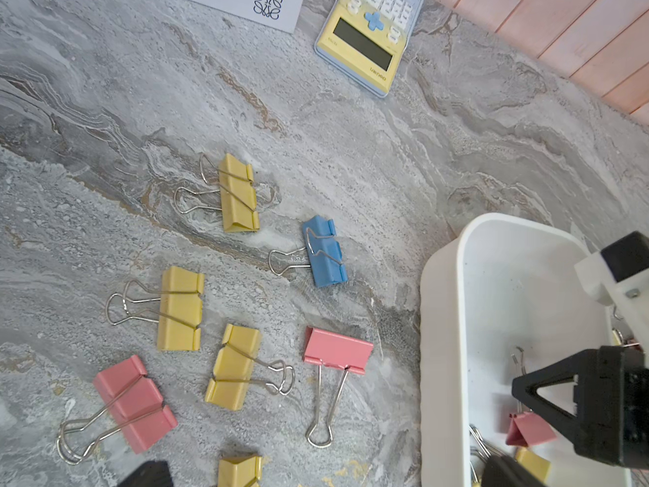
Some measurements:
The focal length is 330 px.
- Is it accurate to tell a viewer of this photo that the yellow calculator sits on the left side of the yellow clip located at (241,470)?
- no
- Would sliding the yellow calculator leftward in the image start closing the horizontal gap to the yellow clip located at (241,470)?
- yes
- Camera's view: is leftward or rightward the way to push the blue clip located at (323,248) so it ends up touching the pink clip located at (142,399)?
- leftward
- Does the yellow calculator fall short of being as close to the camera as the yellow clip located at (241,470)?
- yes
